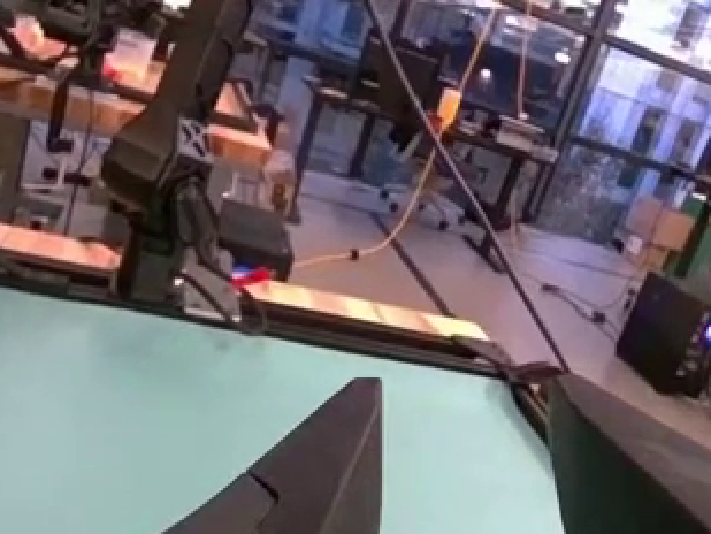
Operator: Find the depth of the point at (438, 279). Give it in inches. Roughly is fine. Answer in a sentence.
Robot: The depth of the point at (438, 279) is 158 inches.
Operator: Quick one: the point at (58, 256) or the point at (178, 139), which is farther out from the camera? Answer in a sentence.
Robot: Given the point at (178, 139) and the point at (58, 256), the farther one from the lens is the point at (58, 256).
Operator: The point at (74, 408) from the point at (199, 489), distance? Give it in inches. Roughly is fine. Answer in a sentence.
Robot: The 3D distance between the point at (74, 408) and the point at (199, 489) comes to 4 inches.
Operator: is the point at (74, 408) closer than 10 inches to the camera
Reply YES or NO.
Robot: NO
Operator: What's the depth of the point at (199, 489) in this frame? Give it in inches. Roughly is fine. Answer in a sentence.
Robot: Seen from the camera, the point at (199, 489) lies at a depth of 18 inches.
Operator: Guess how far the point at (668, 100) is from the lens. Give it in inches. Roughly is fine. Answer in a sentence.
Robot: From the lens, the point at (668, 100) is about 197 inches away.
Operator: How far from the camera would you say the point at (560, 187) is? Give it in inches. Roughly is fine. Answer in a sentence.
Robot: In this image, the depth of the point at (560, 187) is roughly 202 inches.
